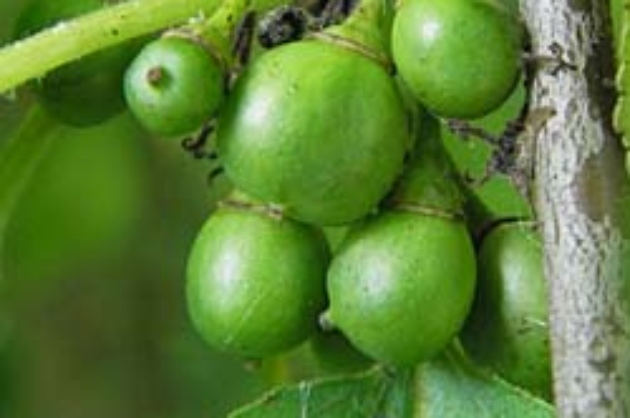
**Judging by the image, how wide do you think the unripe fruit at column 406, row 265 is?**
Approx. 6 mm.

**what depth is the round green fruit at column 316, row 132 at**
Approx. 103 mm.

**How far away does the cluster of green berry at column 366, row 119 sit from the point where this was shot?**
Approx. 104 mm.

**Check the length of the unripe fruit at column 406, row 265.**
Approx. 10 mm.

